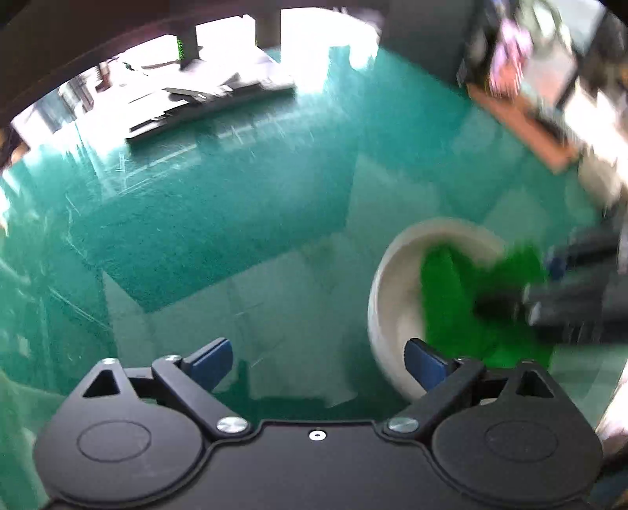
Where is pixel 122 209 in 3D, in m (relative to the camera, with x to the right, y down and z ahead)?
(-0.185, -0.057, 0.225)

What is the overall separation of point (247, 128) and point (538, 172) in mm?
386

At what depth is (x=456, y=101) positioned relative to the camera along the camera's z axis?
0.361 meters

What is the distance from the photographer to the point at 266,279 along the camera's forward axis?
205 mm

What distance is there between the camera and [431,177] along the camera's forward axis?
0.268 meters

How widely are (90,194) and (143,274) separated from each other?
14.0 centimetres

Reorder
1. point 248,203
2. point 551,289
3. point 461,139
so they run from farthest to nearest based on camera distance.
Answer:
point 461,139, point 248,203, point 551,289

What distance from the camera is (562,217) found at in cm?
27.0

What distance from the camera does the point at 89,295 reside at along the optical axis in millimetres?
185

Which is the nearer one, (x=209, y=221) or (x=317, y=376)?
(x=317, y=376)

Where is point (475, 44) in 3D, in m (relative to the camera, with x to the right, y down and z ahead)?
(0.270, -0.389, 0.330)

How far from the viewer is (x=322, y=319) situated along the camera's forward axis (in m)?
0.194

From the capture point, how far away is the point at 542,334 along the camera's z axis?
0.109m

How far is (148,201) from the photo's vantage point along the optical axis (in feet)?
0.757

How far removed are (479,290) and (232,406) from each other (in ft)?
0.565

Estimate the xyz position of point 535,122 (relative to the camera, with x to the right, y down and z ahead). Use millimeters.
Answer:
(402, -274, 374)

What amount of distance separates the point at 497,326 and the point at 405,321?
6.2 cm

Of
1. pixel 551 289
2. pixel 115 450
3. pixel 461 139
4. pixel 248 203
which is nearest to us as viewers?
pixel 115 450

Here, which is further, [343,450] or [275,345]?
[275,345]

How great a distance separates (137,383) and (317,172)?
0.227 metres

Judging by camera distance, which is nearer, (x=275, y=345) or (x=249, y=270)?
(x=275, y=345)

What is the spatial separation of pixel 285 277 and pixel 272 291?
0.014m

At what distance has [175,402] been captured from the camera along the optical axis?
69 mm
